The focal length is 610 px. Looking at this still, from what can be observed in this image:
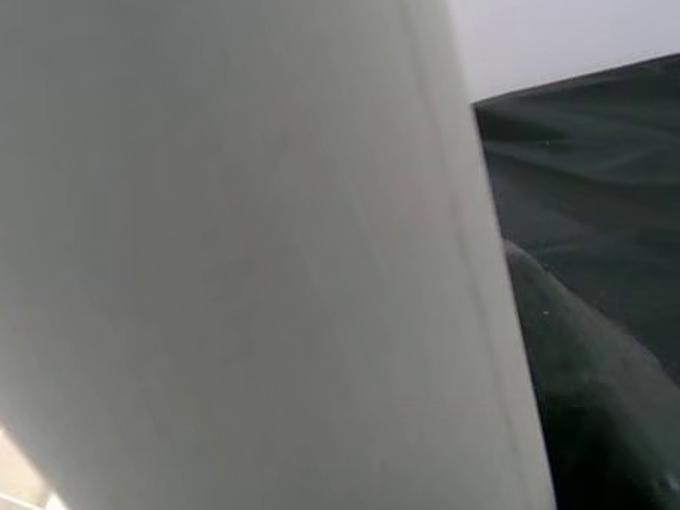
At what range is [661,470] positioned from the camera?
0.216 feet

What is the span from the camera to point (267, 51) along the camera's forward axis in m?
0.050

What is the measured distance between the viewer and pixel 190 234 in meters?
0.053

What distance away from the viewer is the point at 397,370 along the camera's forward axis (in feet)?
0.193

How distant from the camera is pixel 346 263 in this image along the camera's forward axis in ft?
0.182

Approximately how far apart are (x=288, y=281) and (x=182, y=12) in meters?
0.024

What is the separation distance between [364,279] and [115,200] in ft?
0.077

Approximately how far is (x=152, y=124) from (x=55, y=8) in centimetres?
1.2

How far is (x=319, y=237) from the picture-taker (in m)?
0.054

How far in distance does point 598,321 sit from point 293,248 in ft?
0.134

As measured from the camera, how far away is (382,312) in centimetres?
5.7

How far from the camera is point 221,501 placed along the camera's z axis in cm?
6.2

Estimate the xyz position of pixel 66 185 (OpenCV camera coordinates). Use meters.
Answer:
(-0.024, -0.006, 0.051)

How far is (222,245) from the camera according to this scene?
0.053 meters

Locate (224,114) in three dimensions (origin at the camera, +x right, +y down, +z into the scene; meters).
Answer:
(-0.010, -0.012, 0.051)

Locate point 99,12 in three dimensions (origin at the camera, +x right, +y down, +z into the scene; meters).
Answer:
(-0.019, -0.020, 0.047)
